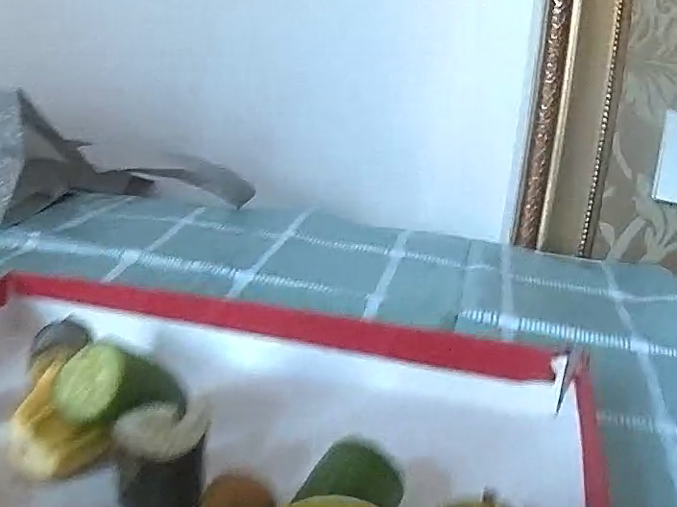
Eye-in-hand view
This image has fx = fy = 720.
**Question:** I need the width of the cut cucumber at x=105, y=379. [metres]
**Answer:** Somewhere near 0.027 m.

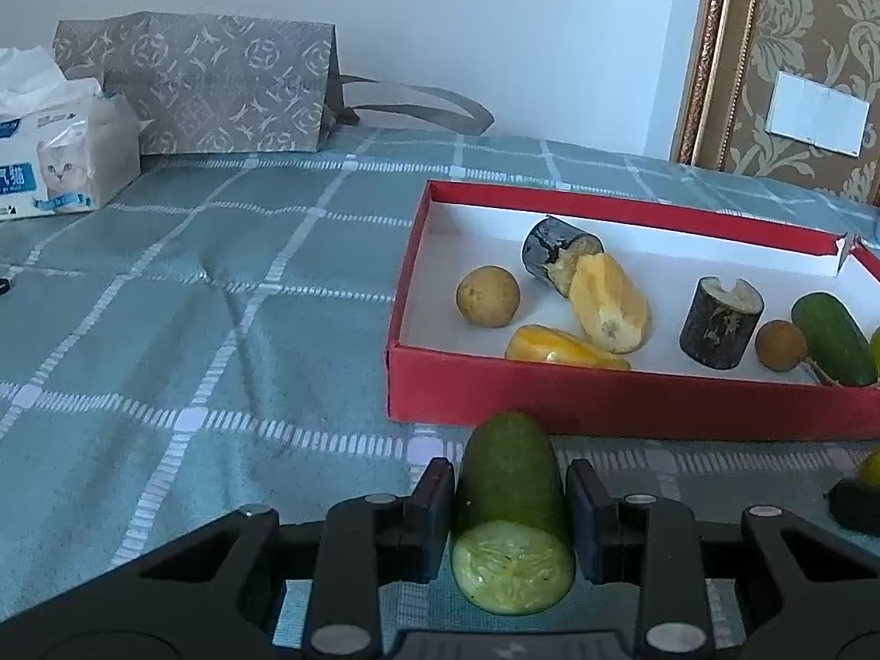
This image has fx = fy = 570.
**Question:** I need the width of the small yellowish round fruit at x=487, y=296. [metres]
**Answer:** Somewhere near 0.029 m.

